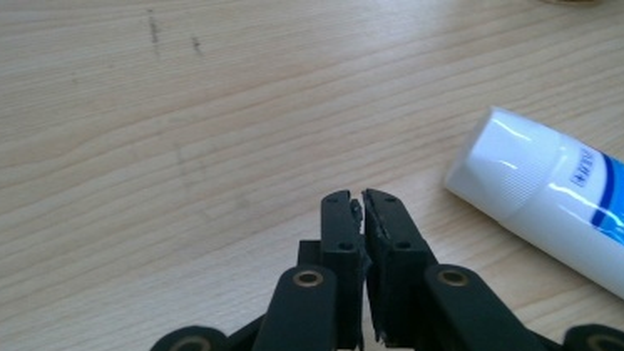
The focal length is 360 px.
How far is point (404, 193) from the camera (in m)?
0.156
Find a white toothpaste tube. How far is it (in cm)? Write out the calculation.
Location: (576, 208)
Opposite edges: (556, 257), (614, 159)
Span in the image = √((614 - 556)² + (257 - 159)²) = 114 px
True span ≈ 3.8 cm
Distance = focal length · true span / span in the image = 360 · 3.8 / 114 = 12.0 cm
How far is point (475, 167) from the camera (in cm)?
12.6
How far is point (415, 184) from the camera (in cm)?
15.8
